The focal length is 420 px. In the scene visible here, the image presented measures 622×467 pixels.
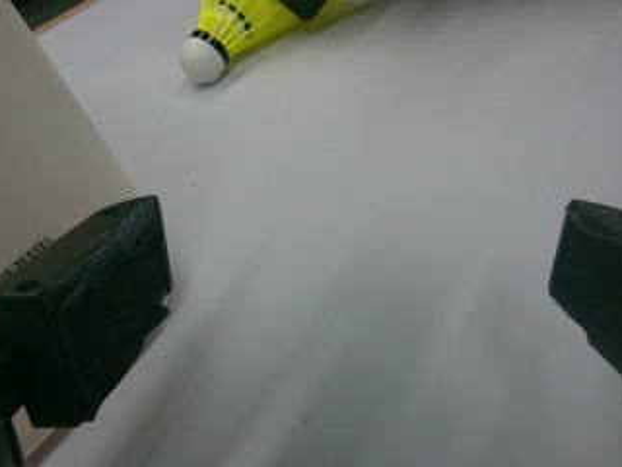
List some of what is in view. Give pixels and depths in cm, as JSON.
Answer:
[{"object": "shuttlecock", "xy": [230, 24], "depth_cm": 25.8}]

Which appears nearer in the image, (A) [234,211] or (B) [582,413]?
(B) [582,413]

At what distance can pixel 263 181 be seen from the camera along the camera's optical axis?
0.200m

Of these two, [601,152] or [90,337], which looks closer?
[90,337]

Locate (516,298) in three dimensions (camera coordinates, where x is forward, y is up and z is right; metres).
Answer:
(0.136, -0.021, 0.068)

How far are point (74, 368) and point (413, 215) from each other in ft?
0.429

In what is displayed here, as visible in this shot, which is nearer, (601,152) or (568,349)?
(568,349)

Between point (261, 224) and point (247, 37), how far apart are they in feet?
0.492

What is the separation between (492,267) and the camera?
0.475ft

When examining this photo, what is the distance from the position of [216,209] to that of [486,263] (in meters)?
0.117

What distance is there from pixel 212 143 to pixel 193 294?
0.317ft

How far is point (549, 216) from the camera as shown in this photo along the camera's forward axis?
0.153 meters

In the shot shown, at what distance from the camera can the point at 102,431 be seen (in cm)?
13.7

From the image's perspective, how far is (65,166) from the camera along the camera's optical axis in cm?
12.2

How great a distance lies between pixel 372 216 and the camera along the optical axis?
0.562ft

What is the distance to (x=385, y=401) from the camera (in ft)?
0.406

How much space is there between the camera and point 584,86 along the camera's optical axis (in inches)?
7.71

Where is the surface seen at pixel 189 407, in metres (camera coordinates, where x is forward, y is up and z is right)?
(0.136, -0.056, -0.039)
